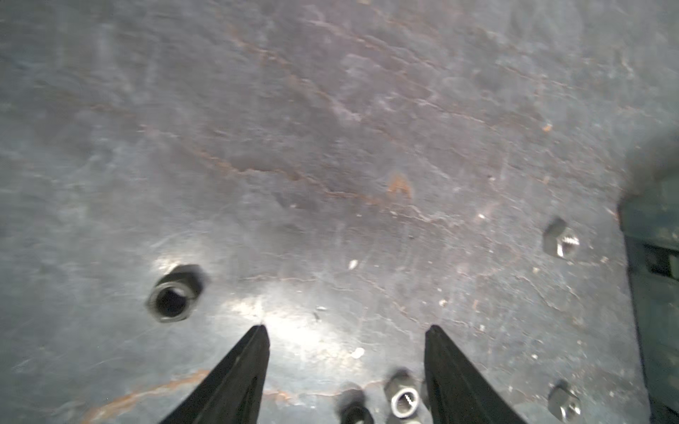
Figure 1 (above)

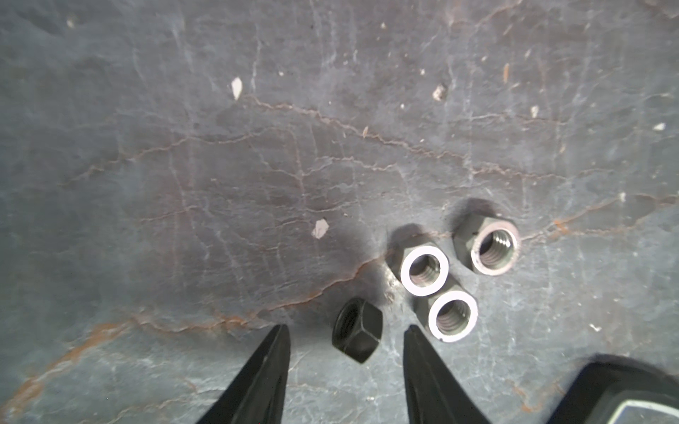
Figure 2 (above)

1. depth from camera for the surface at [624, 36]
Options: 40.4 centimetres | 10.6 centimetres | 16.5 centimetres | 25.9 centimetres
10.6 centimetres
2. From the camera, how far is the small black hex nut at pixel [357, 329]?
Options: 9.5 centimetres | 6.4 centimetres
9.5 centimetres
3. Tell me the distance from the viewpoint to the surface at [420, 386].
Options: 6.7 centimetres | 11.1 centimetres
6.7 centimetres
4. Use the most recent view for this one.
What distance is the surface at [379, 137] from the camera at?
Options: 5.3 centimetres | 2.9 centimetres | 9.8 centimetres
9.8 centimetres
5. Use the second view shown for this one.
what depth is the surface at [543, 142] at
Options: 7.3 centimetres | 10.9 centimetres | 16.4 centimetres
10.9 centimetres
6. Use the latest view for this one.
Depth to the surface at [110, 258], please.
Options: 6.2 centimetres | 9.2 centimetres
9.2 centimetres
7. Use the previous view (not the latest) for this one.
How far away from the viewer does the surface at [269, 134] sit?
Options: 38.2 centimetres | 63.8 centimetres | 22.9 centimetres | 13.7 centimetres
13.7 centimetres
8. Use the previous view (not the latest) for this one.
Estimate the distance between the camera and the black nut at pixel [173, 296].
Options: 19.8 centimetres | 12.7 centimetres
12.7 centimetres
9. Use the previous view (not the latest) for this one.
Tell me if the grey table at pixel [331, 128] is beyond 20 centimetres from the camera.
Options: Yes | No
No
